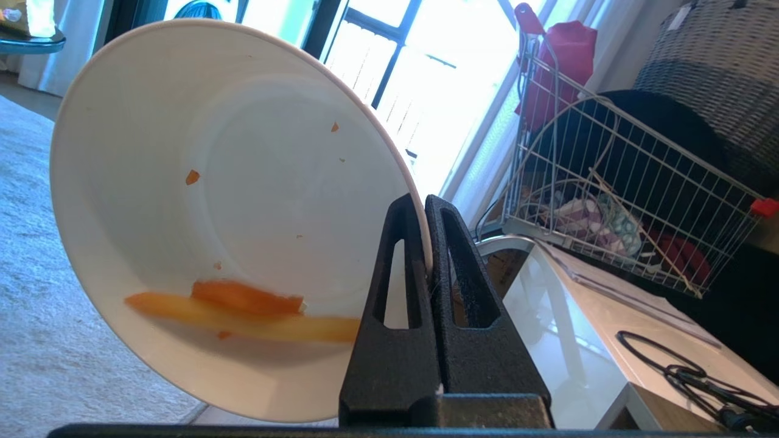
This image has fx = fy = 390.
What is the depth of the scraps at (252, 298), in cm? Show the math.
Real span ≈ 4.3 cm
Endpoints: (192, 285), (301, 310)
Span in the image = √((301 - 192)² + (310 - 285)²) = 112 px
Distance = focal length · real span / span in the image = 390 · 4.3 / 112 = 15.0 cm
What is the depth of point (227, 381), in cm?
13.9
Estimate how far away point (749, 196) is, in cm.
81.3
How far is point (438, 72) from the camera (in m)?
1.817
